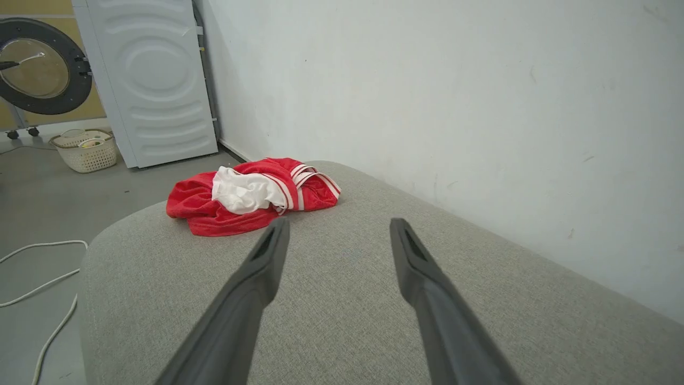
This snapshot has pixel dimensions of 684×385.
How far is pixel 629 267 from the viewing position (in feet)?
1.266

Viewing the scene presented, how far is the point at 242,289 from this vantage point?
7.6 centimetres

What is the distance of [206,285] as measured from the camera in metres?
0.293

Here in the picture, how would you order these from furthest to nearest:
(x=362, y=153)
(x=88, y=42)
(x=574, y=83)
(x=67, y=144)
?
1. (x=67, y=144)
2. (x=88, y=42)
3. (x=362, y=153)
4. (x=574, y=83)

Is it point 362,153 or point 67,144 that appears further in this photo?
point 67,144

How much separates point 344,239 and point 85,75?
1873 mm

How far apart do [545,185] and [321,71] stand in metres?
0.648

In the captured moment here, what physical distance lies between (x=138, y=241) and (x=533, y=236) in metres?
0.660

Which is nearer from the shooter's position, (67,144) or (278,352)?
(278,352)

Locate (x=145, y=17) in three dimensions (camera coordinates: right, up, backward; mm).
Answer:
(-922, 822, -1212)

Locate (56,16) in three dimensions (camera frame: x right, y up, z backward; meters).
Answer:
(-1.487, 0.916, -1.283)

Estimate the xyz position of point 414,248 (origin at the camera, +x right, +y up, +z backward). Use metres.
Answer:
(0.025, -0.019, -0.088)

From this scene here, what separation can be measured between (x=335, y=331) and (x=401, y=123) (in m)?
0.515

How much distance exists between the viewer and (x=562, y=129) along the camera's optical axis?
0.404m

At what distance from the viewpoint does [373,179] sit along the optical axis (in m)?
0.579

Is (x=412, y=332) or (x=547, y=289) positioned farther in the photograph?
(x=547, y=289)

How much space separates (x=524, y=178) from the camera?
468mm

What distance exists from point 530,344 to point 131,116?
1.734 meters

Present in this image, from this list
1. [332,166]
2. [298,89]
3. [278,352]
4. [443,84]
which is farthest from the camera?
[298,89]

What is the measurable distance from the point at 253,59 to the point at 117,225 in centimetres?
91.1

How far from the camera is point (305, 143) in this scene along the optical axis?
0.993 meters

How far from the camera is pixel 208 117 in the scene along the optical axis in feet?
5.140

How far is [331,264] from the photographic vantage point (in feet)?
1.025
